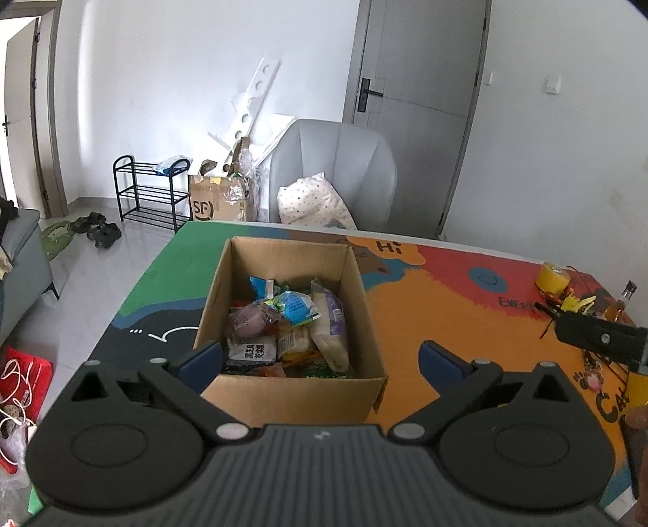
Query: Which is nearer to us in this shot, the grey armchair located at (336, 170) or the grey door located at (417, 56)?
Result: The grey armchair, by the look of it.
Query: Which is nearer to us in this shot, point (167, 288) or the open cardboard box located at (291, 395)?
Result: The open cardboard box located at (291, 395), by the look of it.
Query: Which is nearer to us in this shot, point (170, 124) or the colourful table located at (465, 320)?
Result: The colourful table located at (465, 320), by the look of it.
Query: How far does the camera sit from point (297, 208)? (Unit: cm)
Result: The depth is 101.8 cm.
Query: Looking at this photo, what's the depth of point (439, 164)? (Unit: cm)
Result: I'd estimate 189.9 cm.
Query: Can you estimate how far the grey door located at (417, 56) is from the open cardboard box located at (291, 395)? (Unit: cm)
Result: About 204.6 cm apart.
